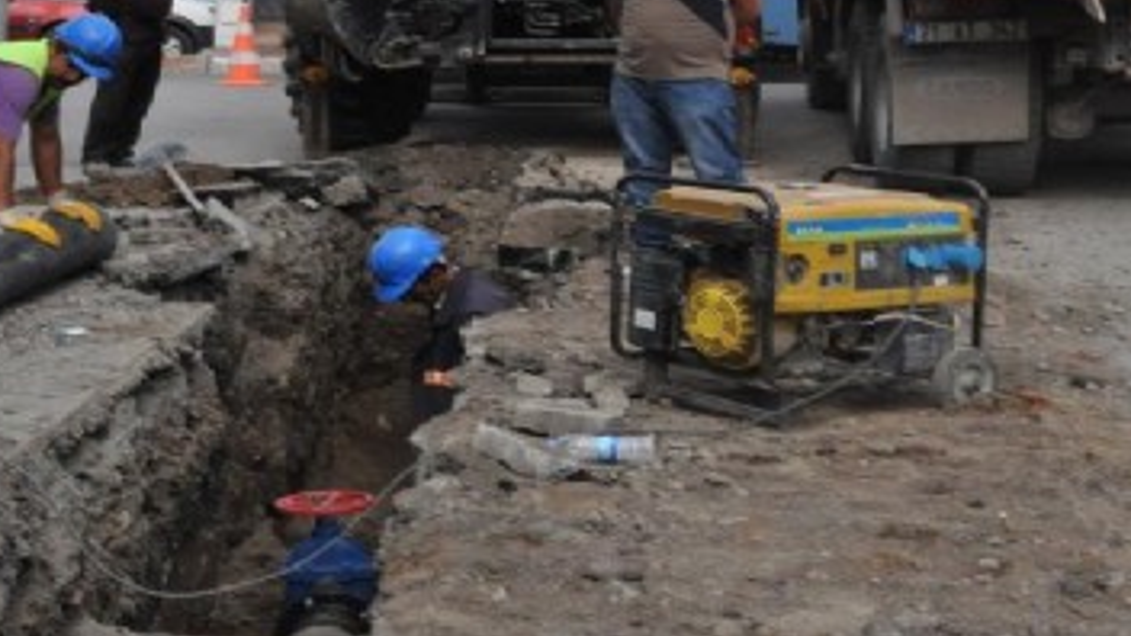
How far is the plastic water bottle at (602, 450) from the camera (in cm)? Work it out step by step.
Edges: (551, 445), (656, 445)
Physical span ~ 27.5 cm
Span in pixels = 656 - 551 = 105 px
Focal length ~ 2080 px
Distance = focal length * physical span / span in pixels = 2080 * 27.5 / 105 = 544.8 cm
